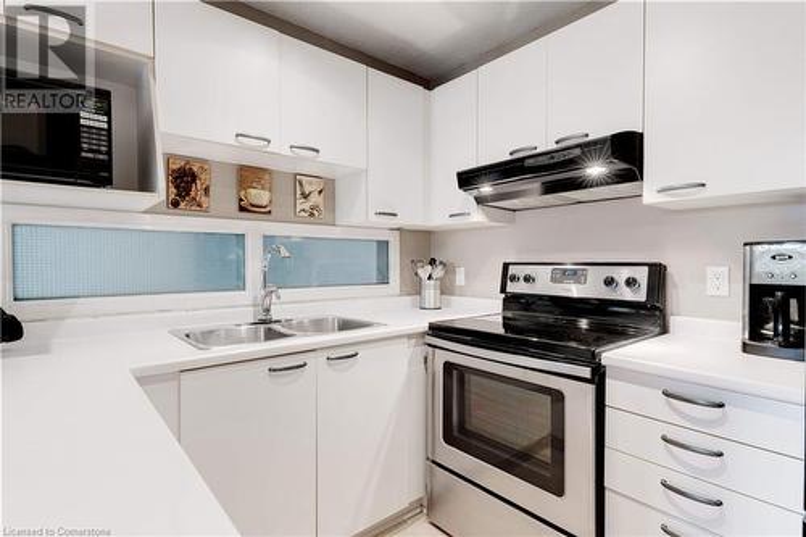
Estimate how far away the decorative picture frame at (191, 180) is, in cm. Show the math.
Endpoints: (188, 156), (188, 211)
Real size ~ 24.9 cm
Size in pixels = 211 - 156 = 55 px
Focal length ~ 400 px
Distance = focal length * real size / size in pixels = 400 * 24.9 / 55 = 181.1 cm
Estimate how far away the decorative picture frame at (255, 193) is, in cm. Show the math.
Endpoints: (255, 166), (255, 214)
Real size ~ 23.8 cm
Size in pixels = 214 - 166 = 48 px
Distance = focal length * real size / size in pixels = 400 * 23.8 / 48 = 198.3 cm
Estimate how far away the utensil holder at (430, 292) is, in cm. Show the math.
Endpoints: (430, 279), (430, 309)
Real size ~ 18.8 cm
Size in pixels = 309 - 279 = 30 px
Distance = focal length * real size / size in pixels = 400 * 18.8 / 30 = 250.7 cm
